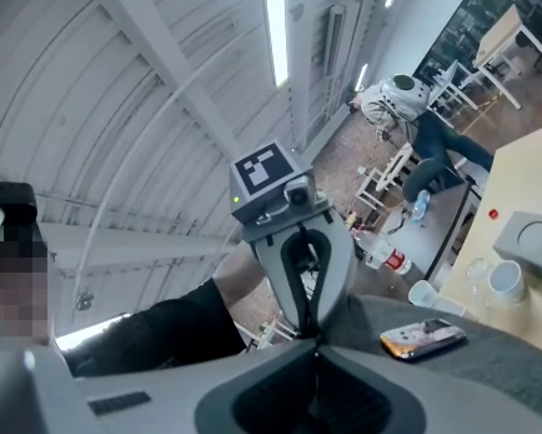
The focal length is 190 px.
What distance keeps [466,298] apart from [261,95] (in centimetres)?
327.2

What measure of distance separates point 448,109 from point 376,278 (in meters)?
4.508

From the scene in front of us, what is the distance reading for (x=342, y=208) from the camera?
13.451ft

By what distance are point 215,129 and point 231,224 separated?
2240 millimetres

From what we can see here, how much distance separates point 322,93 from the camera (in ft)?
12.397

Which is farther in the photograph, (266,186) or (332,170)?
(332,170)

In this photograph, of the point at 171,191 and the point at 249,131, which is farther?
the point at 249,131

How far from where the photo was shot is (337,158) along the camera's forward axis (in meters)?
4.174

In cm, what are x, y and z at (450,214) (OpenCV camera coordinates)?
(75.6, -3.6, 58.3)

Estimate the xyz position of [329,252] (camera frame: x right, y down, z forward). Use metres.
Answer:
(0.051, 0.031, 0.160)

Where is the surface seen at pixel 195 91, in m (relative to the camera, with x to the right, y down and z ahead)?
(-0.769, -1.210, 1.700)

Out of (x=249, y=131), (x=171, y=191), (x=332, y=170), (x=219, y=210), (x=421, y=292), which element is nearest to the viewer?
(x=421, y=292)

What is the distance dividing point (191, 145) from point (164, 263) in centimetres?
176.5

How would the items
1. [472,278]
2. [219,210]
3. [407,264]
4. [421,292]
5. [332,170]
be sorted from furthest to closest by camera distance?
1. [332,170]
2. [219,210]
3. [407,264]
4. [421,292]
5. [472,278]

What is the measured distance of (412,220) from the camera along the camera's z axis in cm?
86.1

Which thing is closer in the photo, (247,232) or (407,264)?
(247,232)

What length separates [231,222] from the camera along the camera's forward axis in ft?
13.338

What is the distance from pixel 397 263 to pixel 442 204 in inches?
15.14

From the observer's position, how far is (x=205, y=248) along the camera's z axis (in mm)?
3211

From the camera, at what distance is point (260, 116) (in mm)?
3018

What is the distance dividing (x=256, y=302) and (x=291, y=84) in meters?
4.204

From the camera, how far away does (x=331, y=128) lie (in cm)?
429.8

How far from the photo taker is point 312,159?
432.0 cm
